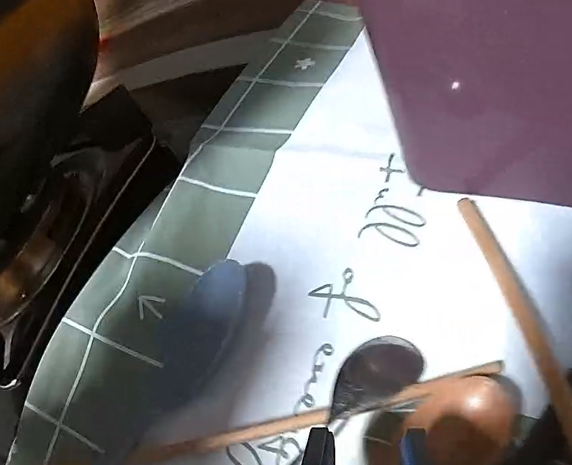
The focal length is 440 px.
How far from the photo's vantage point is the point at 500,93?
13.5 centimetres

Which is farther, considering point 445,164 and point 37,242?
point 37,242

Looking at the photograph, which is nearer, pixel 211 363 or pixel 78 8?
pixel 211 363

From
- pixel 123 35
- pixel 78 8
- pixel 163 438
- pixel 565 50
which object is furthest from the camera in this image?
pixel 123 35

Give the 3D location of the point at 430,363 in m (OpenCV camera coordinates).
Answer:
(0.049, 0.044, 0.141)

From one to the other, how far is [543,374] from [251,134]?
0.199 meters

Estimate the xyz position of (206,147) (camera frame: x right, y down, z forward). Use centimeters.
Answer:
(-4.7, -5.1, 25.7)

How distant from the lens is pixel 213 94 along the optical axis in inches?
12.76

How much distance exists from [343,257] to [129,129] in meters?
0.204

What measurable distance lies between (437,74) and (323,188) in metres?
0.085

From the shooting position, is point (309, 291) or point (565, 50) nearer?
point (565, 50)

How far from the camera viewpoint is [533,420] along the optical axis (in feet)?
0.374

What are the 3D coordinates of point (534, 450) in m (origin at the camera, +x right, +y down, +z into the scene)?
(0.074, 0.064, 0.106)

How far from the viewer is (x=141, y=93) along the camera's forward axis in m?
0.407

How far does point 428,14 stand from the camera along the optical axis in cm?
12.5

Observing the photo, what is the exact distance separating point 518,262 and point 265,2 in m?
0.331

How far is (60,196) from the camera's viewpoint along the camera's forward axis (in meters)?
0.303

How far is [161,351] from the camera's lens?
0.609 feet

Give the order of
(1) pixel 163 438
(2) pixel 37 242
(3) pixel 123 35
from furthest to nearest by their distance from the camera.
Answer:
(3) pixel 123 35 → (2) pixel 37 242 → (1) pixel 163 438

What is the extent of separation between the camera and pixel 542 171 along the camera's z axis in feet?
0.493

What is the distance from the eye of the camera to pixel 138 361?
0.185 metres

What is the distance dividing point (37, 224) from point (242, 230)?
170 millimetres
